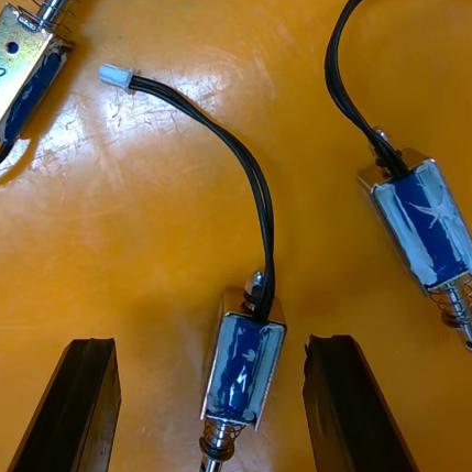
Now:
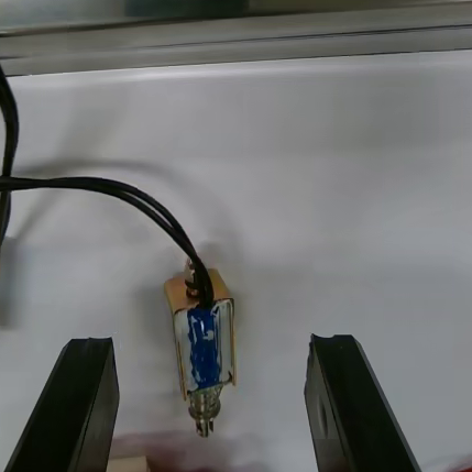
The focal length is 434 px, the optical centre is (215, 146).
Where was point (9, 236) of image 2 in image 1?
out of view
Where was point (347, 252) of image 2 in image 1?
out of view
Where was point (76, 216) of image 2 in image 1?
out of view
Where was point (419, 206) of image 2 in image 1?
out of view
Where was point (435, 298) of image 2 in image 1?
out of view
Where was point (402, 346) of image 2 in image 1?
out of view
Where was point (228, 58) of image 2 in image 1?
out of view
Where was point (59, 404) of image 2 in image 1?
on the gripper
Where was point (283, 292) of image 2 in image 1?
out of view
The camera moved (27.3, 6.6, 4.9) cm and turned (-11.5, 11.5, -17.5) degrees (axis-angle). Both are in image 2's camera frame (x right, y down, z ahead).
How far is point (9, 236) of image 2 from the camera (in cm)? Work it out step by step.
Same point in image 1: out of view, so can't triangulate
Depth by eye ≈ 11.3 cm
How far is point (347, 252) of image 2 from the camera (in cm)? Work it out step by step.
Same point in image 1: out of view, so can't triangulate
Depth by eye ≈ 12.3 cm
